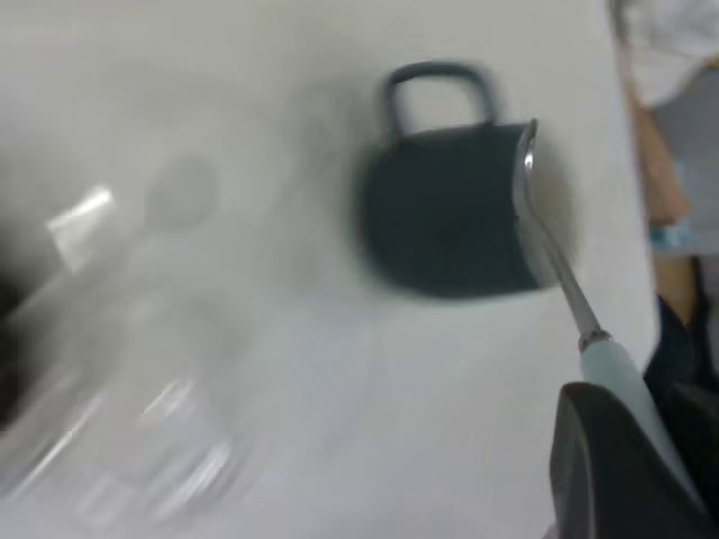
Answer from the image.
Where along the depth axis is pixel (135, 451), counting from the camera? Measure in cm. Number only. 23.9
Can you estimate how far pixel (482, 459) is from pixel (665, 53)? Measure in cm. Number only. 97.0
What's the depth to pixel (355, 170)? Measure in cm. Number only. 35.4
